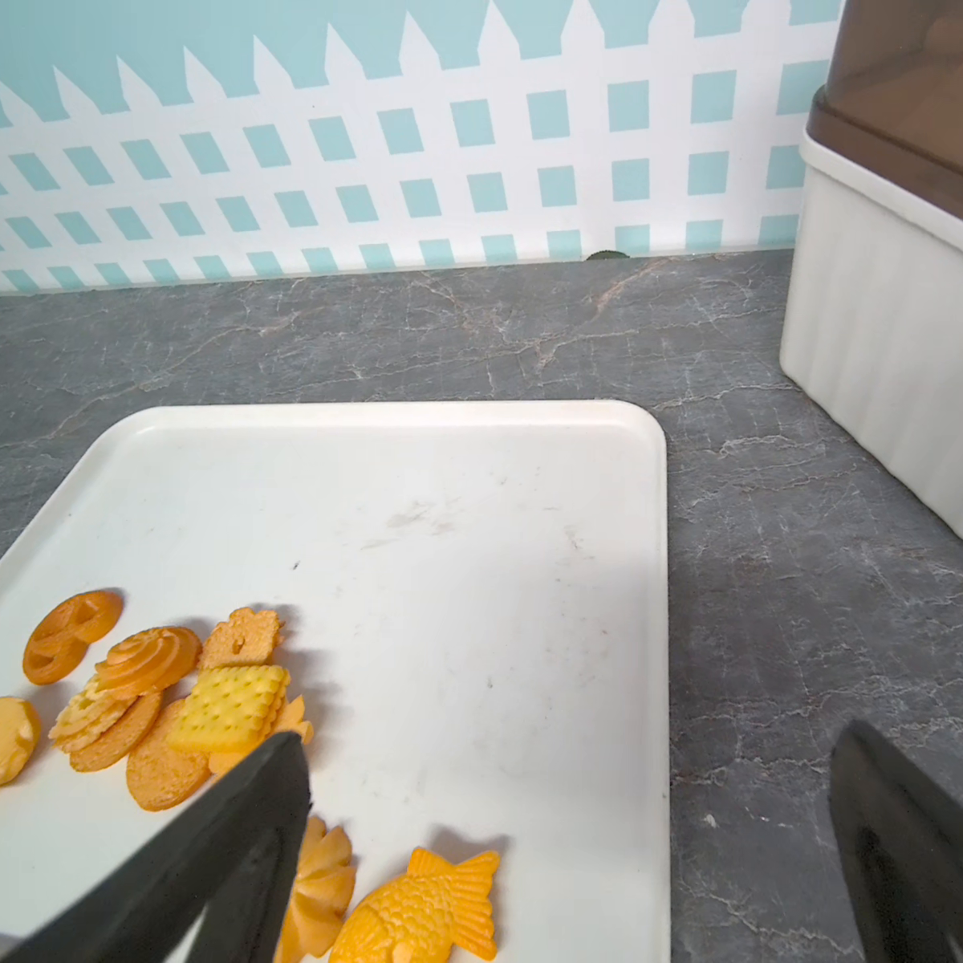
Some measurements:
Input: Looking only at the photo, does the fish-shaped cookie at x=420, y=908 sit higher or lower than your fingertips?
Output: lower
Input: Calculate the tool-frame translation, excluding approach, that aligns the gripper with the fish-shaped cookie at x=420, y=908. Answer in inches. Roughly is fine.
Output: 2 inches left and 5 inches down
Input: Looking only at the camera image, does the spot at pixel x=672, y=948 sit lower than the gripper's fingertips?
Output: yes
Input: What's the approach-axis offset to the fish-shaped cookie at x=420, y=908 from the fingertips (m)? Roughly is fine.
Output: 0.04 meters
